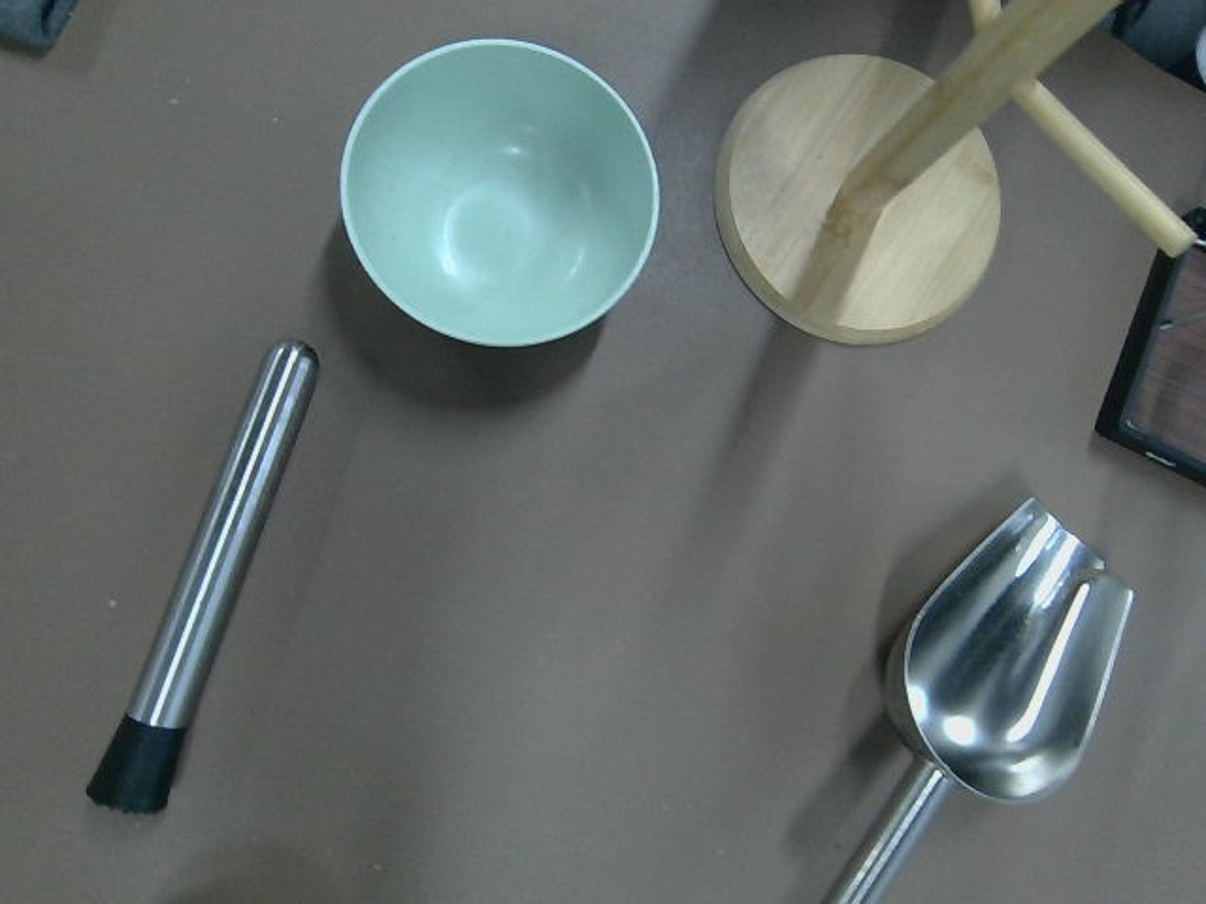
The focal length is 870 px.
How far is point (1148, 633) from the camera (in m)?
0.448
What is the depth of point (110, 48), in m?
0.411
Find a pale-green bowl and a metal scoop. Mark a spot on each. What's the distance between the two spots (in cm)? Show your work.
Pale-green bowl: pixel (500, 174), depth ~ 42.4 cm
Metal scoop: pixel (999, 669), depth ~ 41.4 cm
Difference in the image plane ~ 33.8 cm
Depth difference = 42.4 - 41.4 = 1.0 cm
Total distance = sqrt(difference in the image plane**2 + depth difference**2) = sqrt(33.8**2 + 1.0**2) = 33.8 cm
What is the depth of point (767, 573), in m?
0.426
